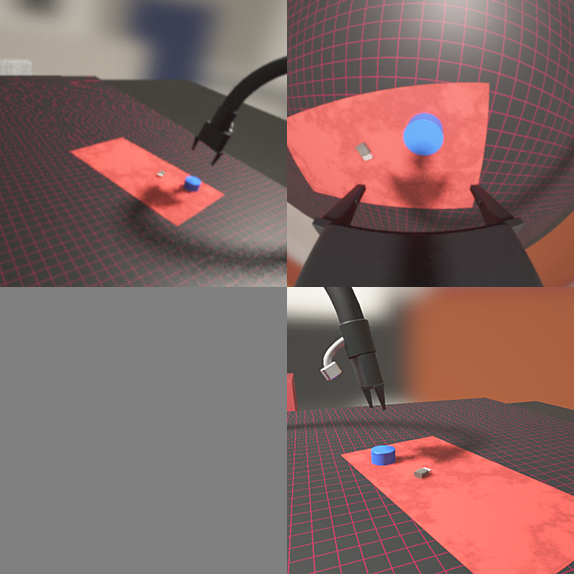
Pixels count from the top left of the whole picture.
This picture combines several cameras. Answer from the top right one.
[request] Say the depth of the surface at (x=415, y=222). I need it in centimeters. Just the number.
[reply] 32.9
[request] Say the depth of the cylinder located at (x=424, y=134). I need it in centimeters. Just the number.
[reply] 16.6
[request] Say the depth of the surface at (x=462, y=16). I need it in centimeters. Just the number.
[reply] 11.4
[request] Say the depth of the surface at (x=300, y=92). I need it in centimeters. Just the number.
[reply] 16.5
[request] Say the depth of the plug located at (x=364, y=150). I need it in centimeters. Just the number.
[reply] 20.4
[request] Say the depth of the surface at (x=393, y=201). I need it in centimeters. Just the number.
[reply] 28.5
